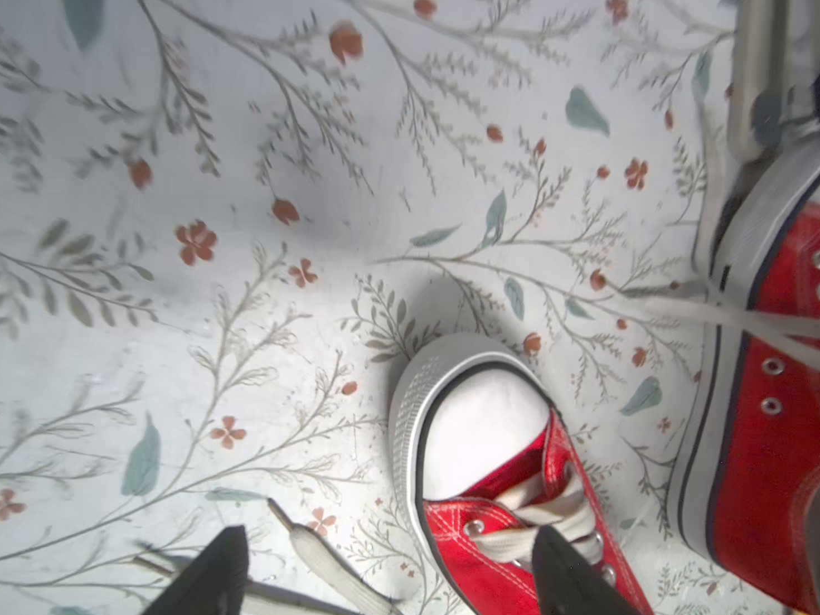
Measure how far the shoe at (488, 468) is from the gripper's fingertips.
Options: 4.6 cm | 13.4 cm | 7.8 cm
7.8 cm
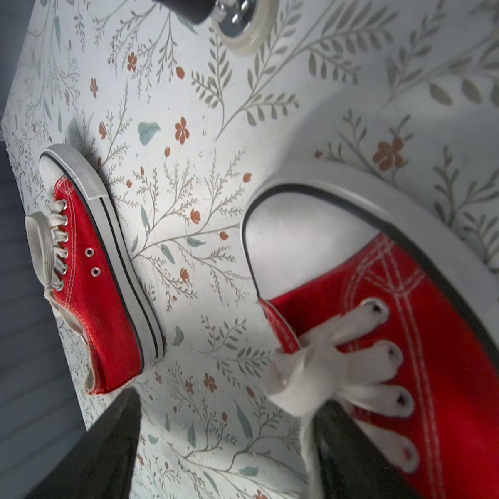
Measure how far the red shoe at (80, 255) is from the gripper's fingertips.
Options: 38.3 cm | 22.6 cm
22.6 cm
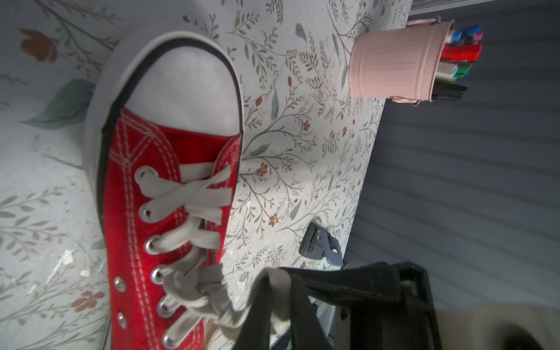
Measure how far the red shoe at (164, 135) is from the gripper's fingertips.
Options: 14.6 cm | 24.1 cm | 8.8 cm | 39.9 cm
8.8 cm
